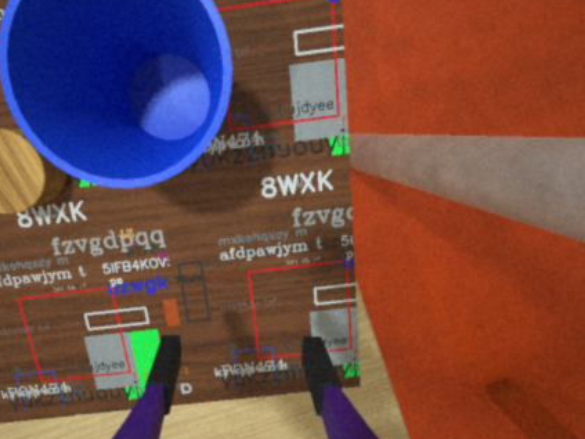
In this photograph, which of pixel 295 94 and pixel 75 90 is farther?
pixel 295 94

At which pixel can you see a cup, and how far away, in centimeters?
[115, 71], 17.8 centimeters

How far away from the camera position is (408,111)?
42.57 inches

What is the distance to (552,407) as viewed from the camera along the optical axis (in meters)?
1.42

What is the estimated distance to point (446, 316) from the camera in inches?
49.83

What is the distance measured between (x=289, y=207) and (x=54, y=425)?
25.0 centimetres

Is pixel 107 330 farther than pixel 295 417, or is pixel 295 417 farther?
pixel 295 417

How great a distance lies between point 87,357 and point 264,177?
0.18 meters

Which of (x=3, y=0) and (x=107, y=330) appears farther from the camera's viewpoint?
(x=107, y=330)

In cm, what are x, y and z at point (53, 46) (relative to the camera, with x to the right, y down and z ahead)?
(-9.3, -6.8, 12.5)

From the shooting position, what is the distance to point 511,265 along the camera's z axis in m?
1.25

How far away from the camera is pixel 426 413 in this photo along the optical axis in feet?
4.44

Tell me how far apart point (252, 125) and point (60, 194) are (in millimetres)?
134

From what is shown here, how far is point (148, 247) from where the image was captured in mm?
230

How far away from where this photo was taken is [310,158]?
233 millimetres

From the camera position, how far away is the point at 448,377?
1.33 m

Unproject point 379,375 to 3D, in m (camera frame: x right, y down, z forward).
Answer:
(0.063, 0.117, 0.281)

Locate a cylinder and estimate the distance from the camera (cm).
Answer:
(7, 172), 17.9 cm

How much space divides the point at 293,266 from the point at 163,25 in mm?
164
